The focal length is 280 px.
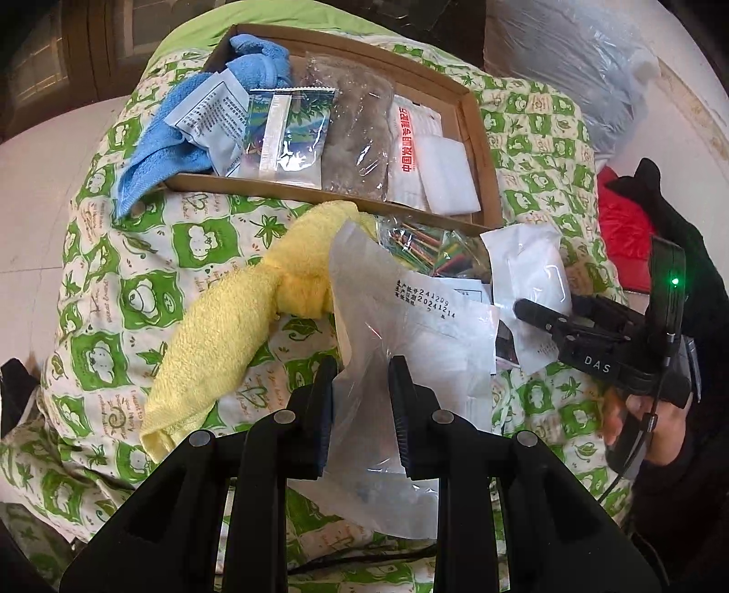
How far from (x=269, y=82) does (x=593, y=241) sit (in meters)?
0.391

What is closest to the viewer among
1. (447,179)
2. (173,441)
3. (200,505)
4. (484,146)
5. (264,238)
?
(200,505)

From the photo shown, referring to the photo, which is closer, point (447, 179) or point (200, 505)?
point (200, 505)

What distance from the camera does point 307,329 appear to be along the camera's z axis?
186mm

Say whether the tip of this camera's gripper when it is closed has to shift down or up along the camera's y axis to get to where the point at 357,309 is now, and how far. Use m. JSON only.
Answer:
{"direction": "up", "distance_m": 0.031}

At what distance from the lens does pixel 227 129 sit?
16.6 cm

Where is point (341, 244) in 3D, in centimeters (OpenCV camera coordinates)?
(-0.9, -2.6, 12.9)

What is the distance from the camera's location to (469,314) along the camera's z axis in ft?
0.480

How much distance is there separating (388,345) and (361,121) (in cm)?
19.7

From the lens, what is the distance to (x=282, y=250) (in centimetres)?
15.6

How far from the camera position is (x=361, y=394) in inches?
4.47

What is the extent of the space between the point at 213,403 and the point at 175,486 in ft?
0.329

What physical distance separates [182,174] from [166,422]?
0.502ft

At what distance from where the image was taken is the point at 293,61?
8.42 inches

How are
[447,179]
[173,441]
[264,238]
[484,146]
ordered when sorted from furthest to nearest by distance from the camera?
[484,146] > [447,179] > [264,238] > [173,441]

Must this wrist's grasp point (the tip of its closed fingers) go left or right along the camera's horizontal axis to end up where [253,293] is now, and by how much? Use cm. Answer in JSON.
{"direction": "left", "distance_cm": 5.9}

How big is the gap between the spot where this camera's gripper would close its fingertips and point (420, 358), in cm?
2.9

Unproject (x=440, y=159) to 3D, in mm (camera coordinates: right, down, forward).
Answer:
(68, -121, 216)

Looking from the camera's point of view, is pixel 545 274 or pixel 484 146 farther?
pixel 484 146

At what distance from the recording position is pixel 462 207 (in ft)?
0.750

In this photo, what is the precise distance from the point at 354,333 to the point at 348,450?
51mm

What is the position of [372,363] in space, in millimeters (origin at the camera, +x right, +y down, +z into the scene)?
(5, 27, 118)

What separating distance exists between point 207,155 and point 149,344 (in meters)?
0.138

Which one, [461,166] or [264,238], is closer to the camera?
[264,238]

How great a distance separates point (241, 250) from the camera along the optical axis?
0.177 m

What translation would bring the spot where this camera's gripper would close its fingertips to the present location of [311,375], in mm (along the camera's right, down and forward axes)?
(-32, 15, 47)

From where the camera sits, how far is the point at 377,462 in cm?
11.3
